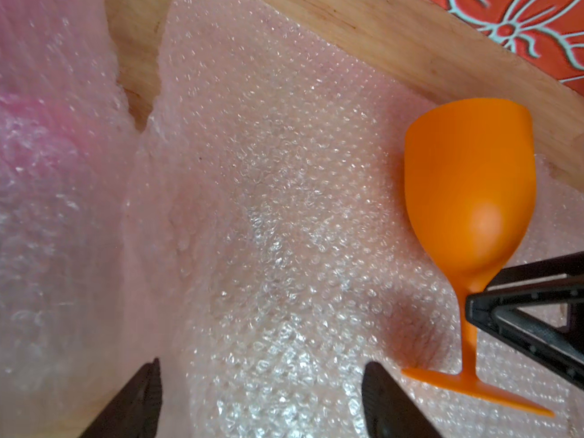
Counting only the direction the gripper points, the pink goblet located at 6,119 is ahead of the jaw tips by 39 mm.
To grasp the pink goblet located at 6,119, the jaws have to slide left.
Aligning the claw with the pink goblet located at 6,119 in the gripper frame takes 85 mm to the left and 68 mm up.
